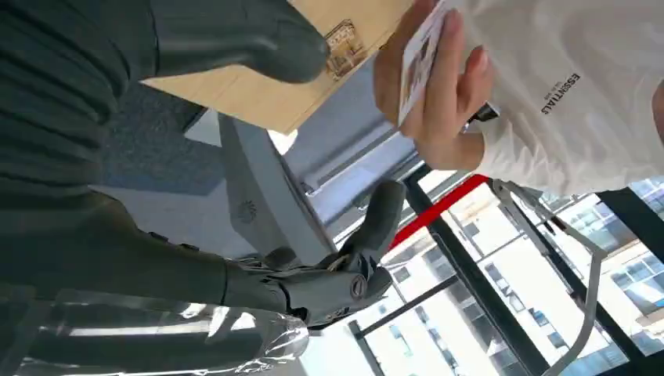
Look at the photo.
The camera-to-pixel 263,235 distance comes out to 1.3m.
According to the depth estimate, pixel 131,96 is 1.2m from the camera.
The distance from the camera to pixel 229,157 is 1.4m.
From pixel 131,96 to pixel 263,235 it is 0.7m.
